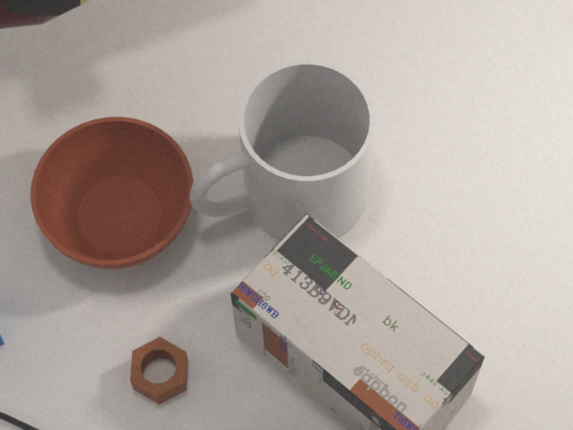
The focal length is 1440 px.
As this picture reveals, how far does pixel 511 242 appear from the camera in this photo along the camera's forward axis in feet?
2.934

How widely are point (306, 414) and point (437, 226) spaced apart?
14.6cm

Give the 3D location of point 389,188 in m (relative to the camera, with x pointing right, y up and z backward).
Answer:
(0.065, 0.017, -0.910)

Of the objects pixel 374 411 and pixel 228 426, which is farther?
pixel 228 426

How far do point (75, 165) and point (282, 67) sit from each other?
154mm

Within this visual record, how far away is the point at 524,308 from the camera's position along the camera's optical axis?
87.7cm

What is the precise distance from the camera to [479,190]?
909 millimetres

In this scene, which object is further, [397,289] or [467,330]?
[467,330]

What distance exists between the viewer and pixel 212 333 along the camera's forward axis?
873 mm

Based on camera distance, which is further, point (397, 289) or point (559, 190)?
point (559, 190)

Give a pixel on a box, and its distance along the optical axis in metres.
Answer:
(352, 336), 0.793 metres

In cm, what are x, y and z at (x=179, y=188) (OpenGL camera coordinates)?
(-6.6, 1.6, -89.0)

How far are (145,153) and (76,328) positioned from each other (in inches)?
4.63

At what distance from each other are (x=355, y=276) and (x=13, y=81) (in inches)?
11.22

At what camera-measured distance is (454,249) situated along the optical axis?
0.893 m

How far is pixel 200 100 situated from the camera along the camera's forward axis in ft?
3.076

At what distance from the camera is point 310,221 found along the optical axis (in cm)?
82.2

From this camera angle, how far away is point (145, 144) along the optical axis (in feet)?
2.946
